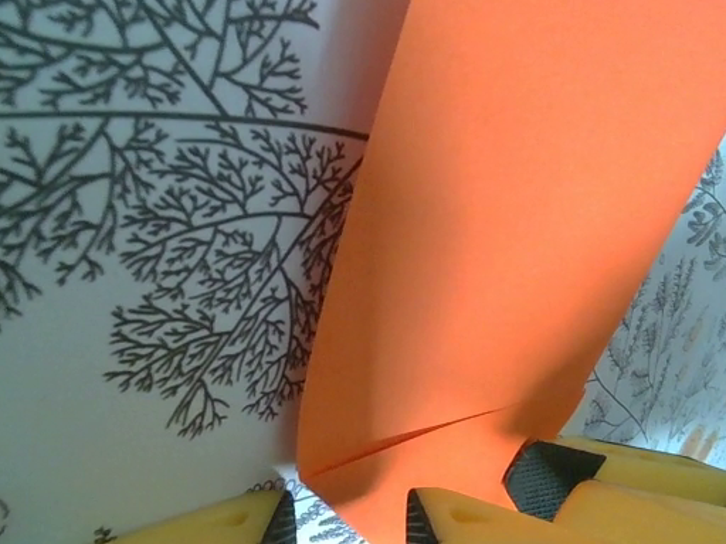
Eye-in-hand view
On the wrist cam picture, the creased orange paper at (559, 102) is away from where the fingers aim, vertically, by 6 cm up.
Seen from the wrist camera, the creased orange paper is offset from the fingertips by 4 cm right.
The range from the camera to the creased orange paper is 9 cm.
